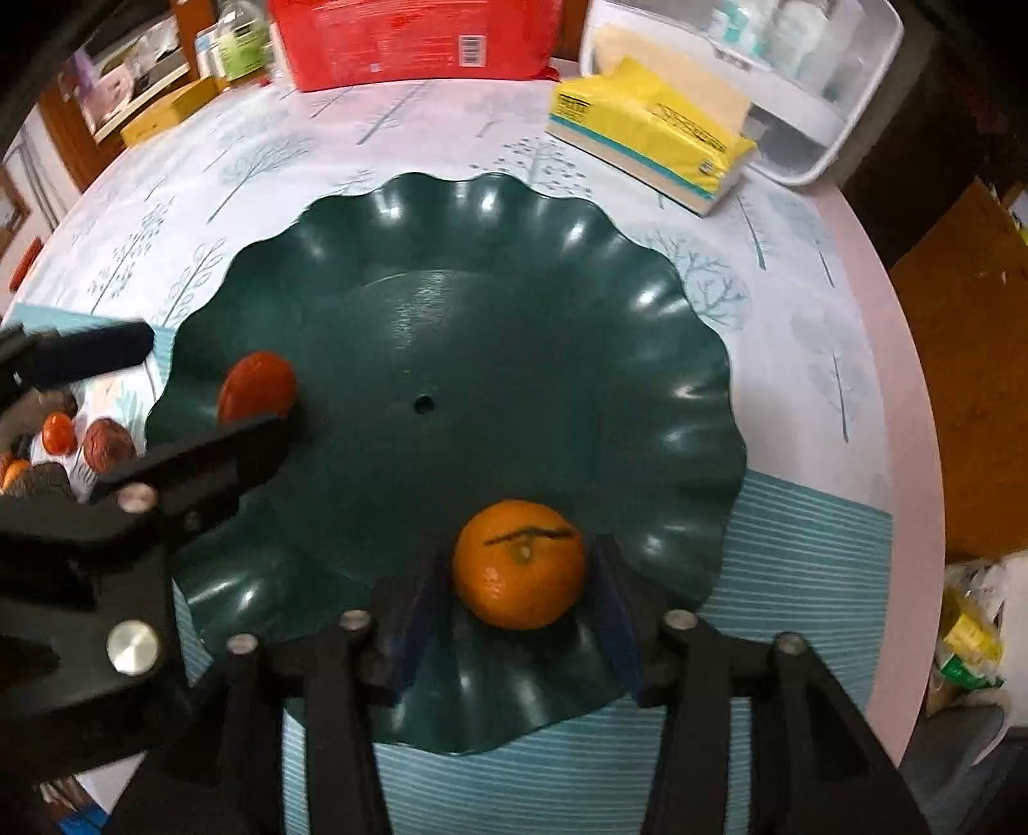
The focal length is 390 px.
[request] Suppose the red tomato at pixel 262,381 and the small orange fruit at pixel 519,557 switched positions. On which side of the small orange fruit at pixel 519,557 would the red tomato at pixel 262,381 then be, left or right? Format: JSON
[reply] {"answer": "right"}
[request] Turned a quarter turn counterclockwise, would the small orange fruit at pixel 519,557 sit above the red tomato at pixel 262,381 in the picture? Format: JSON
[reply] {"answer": "yes"}
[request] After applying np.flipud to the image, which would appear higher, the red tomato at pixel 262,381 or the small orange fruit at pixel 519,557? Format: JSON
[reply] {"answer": "the small orange fruit"}
